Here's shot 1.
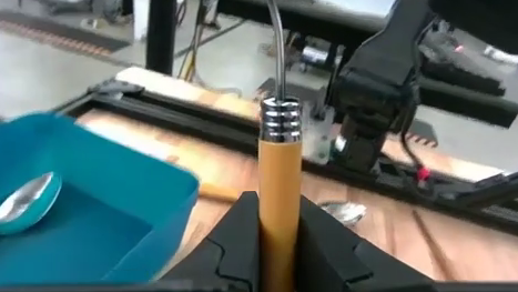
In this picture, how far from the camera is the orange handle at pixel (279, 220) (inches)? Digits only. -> 3
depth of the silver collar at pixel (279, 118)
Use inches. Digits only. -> 3
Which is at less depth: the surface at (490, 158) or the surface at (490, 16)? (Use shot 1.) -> surface at (490, 16)
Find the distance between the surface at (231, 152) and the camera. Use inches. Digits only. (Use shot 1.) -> 18
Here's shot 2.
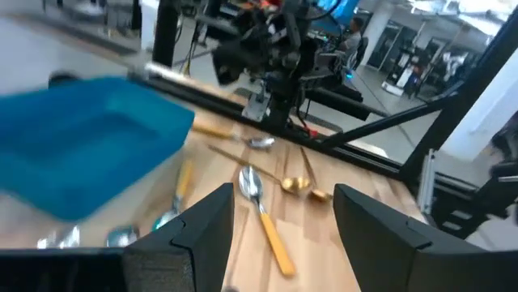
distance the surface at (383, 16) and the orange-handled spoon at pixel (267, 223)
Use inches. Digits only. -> 198
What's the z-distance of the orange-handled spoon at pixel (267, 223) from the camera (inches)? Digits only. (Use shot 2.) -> 15
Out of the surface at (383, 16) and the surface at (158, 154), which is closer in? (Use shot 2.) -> surface at (158, 154)
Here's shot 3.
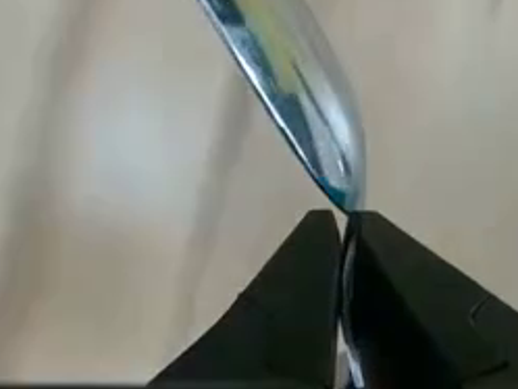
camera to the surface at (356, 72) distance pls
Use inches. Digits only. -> 6
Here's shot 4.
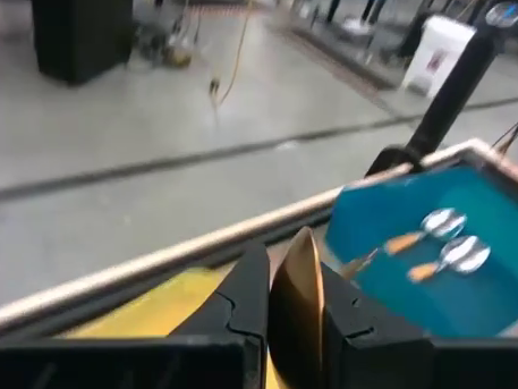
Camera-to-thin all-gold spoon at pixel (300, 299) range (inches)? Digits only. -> 3
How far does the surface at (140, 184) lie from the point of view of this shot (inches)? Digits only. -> 65
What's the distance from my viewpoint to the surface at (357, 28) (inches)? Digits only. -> 169
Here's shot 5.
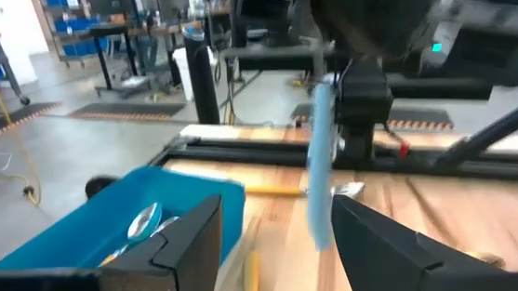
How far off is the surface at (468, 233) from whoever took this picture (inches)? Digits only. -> 15
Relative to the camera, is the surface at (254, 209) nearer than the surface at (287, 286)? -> no
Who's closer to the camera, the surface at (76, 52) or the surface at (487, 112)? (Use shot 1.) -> surface at (487, 112)
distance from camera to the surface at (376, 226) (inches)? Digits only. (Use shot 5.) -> 3
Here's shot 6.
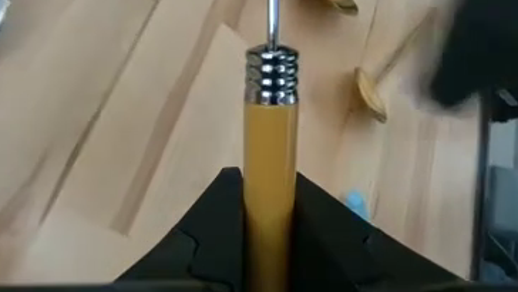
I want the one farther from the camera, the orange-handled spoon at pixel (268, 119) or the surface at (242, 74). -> surface at (242, 74)
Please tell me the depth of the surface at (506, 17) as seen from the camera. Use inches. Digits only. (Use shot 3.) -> 6
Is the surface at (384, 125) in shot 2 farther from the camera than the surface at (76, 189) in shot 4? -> no
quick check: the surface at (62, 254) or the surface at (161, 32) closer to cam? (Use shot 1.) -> surface at (62, 254)
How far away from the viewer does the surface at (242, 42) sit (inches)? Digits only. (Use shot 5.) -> 37
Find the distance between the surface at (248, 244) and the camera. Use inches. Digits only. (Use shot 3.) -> 6
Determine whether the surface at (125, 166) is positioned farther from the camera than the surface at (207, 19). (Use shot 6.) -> no
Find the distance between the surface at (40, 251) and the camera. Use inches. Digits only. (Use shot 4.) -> 50
